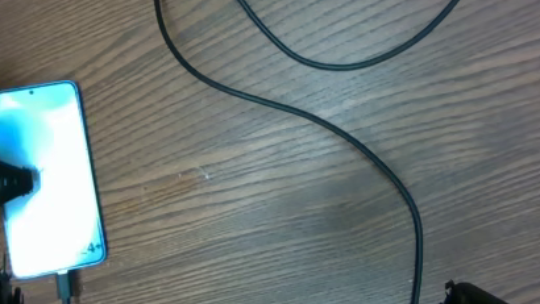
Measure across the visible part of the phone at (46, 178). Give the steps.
Real size ≈ 16.5 cm
Endpoints: (31, 85), (61, 271)
Size in pixels = √((61 − 31)² + (271 − 85)²) = 188 px
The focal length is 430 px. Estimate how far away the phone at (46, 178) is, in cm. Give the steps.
Distance = focal length × real size ÷ size in pixels = 430 × 16.5 ÷ 188 = 37.7 cm
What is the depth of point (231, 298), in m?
0.345
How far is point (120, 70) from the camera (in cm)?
36.9
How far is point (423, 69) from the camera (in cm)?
31.6
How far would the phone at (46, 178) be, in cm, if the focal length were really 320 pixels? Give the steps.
Distance = focal length × real size ÷ size in pixels = 320 × 16.5 ÷ 188 = 28.1 cm
